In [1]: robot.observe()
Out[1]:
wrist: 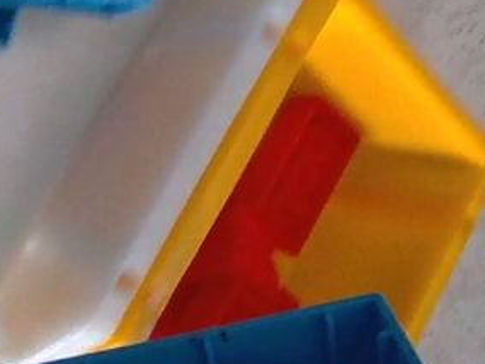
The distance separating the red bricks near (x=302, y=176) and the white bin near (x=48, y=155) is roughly 107 mm.
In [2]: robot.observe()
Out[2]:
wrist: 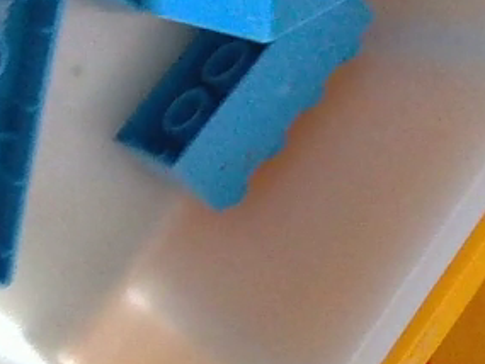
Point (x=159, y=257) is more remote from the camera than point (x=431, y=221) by 40 mm.
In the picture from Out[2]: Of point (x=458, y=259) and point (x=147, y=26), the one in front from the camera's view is point (x=458, y=259).
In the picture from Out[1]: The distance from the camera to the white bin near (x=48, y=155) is 246 mm.
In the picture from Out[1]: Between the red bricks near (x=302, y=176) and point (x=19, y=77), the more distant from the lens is the red bricks near (x=302, y=176).
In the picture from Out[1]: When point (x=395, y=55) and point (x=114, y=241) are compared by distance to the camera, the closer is point (x=114, y=241).
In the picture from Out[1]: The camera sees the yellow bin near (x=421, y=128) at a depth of 275 mm.
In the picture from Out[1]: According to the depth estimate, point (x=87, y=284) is 197 mm from the camera.
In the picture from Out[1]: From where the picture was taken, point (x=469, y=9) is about 380 mm away.
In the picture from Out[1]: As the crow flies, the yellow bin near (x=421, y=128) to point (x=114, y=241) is 138 mm.
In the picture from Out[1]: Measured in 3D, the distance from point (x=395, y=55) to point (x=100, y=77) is 109 mm.
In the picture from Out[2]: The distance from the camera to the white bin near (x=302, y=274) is 152 mm.
